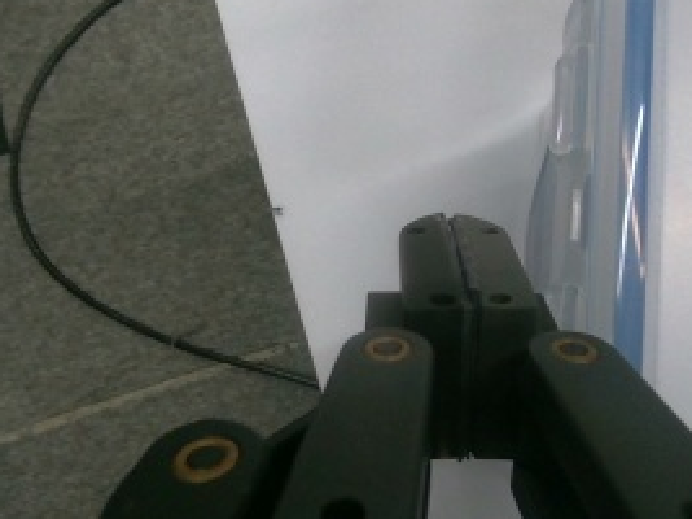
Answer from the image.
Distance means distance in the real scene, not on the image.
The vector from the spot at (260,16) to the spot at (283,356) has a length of 0.753 m.
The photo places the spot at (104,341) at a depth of 0.915 m.
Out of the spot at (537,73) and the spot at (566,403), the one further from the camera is the spot at (537,73).
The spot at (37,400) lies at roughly 0.910 m from the camera.
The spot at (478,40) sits 0.166 m from the camera.
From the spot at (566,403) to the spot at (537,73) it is 0.126 m.
